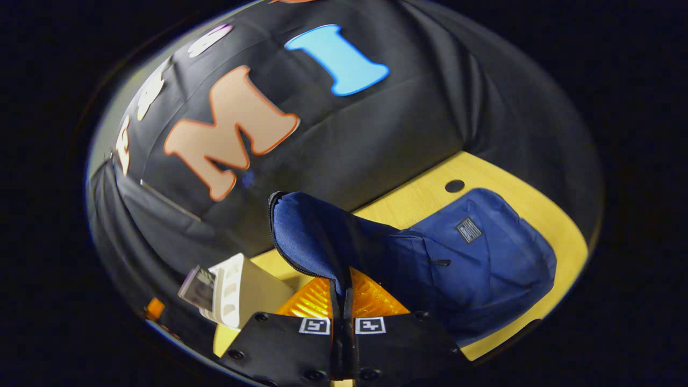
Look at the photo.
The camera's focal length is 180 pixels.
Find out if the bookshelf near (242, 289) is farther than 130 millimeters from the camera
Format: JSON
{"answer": true}

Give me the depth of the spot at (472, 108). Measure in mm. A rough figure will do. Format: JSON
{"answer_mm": 376}

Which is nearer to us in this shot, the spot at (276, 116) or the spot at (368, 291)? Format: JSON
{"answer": "spot at (368, 291)"}

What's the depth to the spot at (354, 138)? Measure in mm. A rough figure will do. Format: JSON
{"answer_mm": 440}

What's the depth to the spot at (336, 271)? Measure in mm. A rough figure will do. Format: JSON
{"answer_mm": 113}

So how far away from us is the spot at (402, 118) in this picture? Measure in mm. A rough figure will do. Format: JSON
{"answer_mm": 415}

